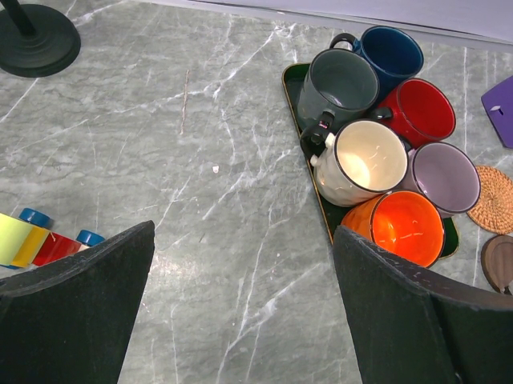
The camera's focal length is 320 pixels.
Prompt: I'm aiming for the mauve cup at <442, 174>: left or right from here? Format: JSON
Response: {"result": "right"}

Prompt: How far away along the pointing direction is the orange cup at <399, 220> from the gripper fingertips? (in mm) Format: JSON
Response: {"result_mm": 142}

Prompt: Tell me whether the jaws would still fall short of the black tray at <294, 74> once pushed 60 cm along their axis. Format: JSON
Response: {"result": false}

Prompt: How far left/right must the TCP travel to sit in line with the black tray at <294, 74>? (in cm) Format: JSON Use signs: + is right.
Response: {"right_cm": 5.9}

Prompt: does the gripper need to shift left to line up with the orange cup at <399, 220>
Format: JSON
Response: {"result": false}

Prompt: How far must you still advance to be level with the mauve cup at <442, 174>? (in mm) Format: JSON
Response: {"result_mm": 198}

